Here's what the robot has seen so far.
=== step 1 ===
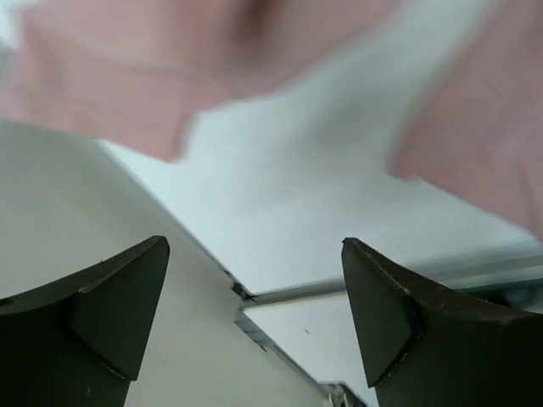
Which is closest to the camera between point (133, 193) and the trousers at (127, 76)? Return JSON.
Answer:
{"answer": "trousers at (127, 76)"}
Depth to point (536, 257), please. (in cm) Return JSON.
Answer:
{"answer_cm": 28.9}
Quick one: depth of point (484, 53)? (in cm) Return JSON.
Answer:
{"answer_cm": 20.0}
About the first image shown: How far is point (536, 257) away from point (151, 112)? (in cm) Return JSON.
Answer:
{"answer_cm": 36.5}
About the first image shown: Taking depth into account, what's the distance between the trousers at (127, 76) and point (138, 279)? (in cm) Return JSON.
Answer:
{"answer_cm": 22.6}
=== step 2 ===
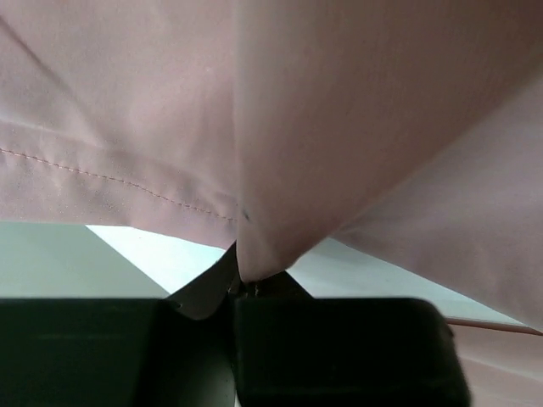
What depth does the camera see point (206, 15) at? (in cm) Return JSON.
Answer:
{"answer_cm": 8.5}
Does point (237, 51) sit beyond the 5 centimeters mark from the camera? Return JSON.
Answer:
{"answer": true}
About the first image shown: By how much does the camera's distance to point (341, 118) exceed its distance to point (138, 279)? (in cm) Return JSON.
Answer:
{"answer_cm": 13.5}
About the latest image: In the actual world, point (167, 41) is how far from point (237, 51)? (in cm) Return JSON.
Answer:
{"answer_cm": 2.4}
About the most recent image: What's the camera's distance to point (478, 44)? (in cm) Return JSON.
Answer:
{"answer_cm": 6.6}
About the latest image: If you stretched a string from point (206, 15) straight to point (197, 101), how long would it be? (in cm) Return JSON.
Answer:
{"answer_cm": 2.6}
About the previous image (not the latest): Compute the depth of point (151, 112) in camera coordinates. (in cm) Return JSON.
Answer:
{"answer_cm": 30.0}
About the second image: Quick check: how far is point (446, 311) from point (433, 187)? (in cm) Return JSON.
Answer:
{"answer_cm": 7.4}
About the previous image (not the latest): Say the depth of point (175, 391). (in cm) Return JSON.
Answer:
{"answer_cm": 41.4}
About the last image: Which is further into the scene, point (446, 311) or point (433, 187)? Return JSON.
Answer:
{"answer": "point (446, 311)"}
